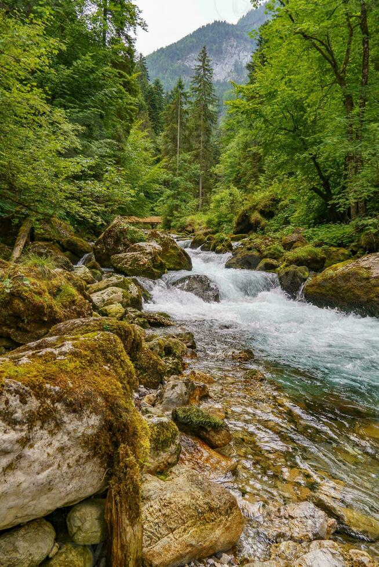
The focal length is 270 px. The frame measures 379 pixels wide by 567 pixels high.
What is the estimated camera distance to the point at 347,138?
10.1 meters

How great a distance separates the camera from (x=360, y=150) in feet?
31.6

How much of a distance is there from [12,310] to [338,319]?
9114 mm

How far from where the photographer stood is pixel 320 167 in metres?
12.4

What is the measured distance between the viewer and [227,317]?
9297 millimetres

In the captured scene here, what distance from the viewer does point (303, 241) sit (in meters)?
14.2

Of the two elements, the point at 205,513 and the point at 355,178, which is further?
the point at 355,178

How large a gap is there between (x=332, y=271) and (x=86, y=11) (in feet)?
51.1

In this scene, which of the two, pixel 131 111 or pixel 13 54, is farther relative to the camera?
pixel 131 111

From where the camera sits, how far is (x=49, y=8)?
8328 mm

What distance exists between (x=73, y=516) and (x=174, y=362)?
3.53 metres

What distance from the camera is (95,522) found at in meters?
1.58

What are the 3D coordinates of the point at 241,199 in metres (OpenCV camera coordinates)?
(4.45, -7.16, 23.05)

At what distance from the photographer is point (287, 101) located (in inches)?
440

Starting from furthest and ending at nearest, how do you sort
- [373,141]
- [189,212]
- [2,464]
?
[189,212], [373,141], [2,464]

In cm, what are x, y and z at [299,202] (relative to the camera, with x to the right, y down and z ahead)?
(654, -482, 1617)

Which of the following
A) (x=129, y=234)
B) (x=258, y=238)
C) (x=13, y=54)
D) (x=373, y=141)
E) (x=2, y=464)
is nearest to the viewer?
(x=2, y=464)

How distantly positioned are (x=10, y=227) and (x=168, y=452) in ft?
32.6

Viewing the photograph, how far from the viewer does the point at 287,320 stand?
900 cm

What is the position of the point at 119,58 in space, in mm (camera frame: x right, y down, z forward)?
(-3581, -11450, 13805)

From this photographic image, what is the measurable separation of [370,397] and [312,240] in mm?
10165

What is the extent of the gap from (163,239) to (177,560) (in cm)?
1360

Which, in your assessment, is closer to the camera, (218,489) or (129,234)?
(218,489)
